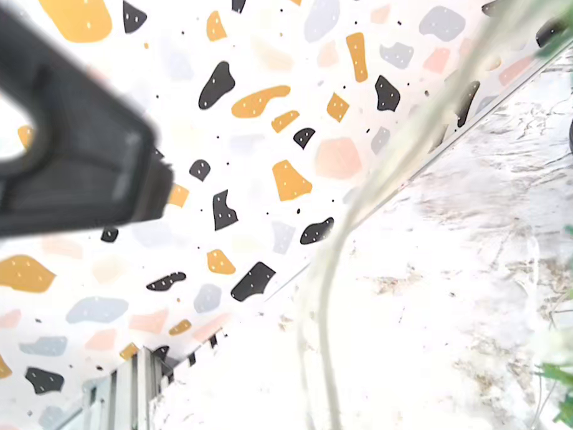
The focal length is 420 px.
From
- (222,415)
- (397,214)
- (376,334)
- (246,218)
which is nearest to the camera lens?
(376,334)

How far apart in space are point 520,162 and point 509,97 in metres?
0.11

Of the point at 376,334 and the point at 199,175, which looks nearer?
the point at 376,334

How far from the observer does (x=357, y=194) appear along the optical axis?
523mm

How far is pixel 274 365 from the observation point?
376 mm

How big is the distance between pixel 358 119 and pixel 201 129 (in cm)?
18.2

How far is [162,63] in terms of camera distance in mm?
421

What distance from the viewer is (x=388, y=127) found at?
51.0 cm

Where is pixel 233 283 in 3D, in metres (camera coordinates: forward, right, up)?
(0.524, -0.063, -0.078)

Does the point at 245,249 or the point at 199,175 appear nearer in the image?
the point at 199,175

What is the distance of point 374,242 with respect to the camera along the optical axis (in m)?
0.41

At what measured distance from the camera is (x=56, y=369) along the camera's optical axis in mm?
499

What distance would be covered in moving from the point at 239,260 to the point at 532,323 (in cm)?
33.3

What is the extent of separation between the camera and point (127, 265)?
0.48 metres

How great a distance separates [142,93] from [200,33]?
79 mm

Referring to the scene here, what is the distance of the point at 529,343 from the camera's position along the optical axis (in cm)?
25.8

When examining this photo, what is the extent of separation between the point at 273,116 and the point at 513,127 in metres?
0.25

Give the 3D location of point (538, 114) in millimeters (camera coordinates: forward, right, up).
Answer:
(398, 253, 93)

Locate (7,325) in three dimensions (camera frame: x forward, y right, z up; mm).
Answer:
(466, -290, -108)

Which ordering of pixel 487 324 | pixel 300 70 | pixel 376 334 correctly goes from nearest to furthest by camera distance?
pixel 487 324 → pixel 376 334 → pixel 300 70

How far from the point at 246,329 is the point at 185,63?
0.837ft

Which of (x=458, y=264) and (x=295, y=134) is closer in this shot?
(x=458, y=264)

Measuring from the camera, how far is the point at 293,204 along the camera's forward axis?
51.0 centimetres
